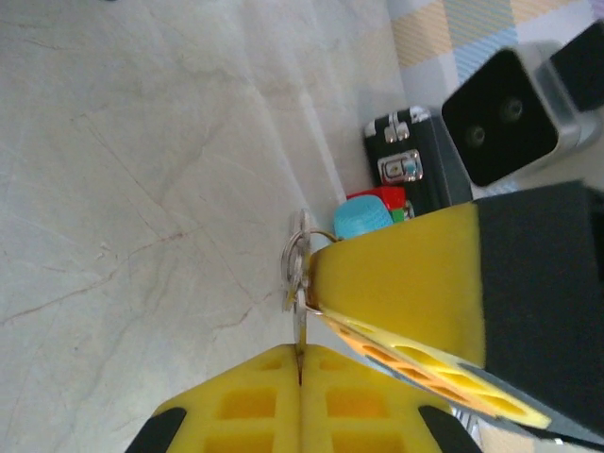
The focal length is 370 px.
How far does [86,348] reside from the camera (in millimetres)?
120

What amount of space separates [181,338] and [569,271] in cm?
13.3

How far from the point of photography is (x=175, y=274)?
0.155 meters

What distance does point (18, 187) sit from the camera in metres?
0.111

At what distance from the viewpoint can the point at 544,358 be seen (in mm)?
73

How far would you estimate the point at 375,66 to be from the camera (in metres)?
0.465

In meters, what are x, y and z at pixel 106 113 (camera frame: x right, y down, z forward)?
(-0.073, -0.043, 0.140)

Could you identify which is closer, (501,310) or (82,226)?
(501,310)

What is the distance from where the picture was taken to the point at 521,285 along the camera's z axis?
3.03 inches

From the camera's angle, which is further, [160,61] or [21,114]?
[160,61]

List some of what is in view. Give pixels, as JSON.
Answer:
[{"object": "key", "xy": [301, 326]}]

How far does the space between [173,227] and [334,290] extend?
9.7cm

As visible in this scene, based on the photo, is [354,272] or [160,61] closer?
[354,272]

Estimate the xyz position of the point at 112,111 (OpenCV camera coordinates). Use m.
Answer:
(-0.071, -0.045, 0.143)

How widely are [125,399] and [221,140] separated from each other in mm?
126

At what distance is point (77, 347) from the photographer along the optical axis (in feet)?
0.386

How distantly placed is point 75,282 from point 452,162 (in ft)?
1.258

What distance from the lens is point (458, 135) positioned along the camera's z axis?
15.4 centimetres
